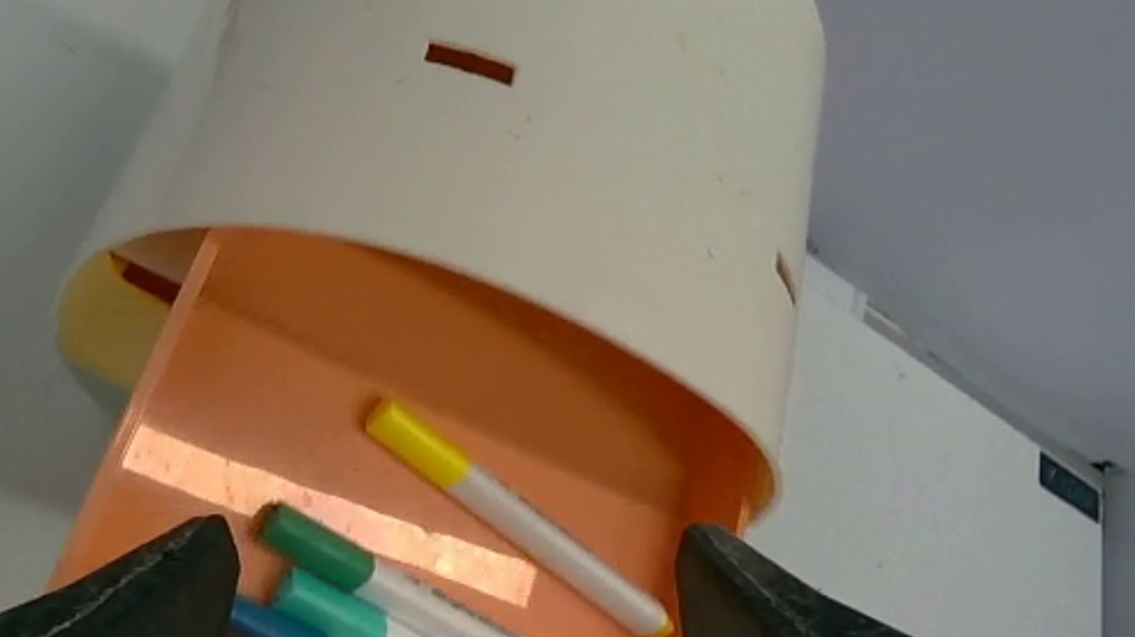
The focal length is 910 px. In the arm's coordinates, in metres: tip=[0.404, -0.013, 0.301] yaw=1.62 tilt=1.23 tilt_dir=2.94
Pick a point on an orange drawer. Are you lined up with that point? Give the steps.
Orange drawer: pixel (225, 418)
Spot straight below the gripper: (96, 626)
Offset right in the picture ≈ -0.009 m (measured in the arm's xy plane; from this camera angle, the point appears right of the landing spot)
Offset up in the picture ≈ 0.043 m
Picture right, in the arm's axes = (cos(yaw), sin(yaw)) = (cos(1.62), sin(1.62)) = (-0.049, 0.999)
Picture up, in the arm's axes = (-sin(yaw), cos(yaw)) = (-0.999, -0.049)
Move = offset right × picture right + offset up × picture up = -0.009 × (-0.049, 0.999) + 0.043 × (-0.999, -0.049) = (-0.043, -0.011) m
Goal = tip + move = (0.404, -0.013) + (-0.043, -0.011) = (0.361, -0.024) m
Distance to move = √((-0.043)² + (-0.011)²) = 0.044 m
Lined up (within 0.02 m)? 0.044 ≥ 0.02, so no
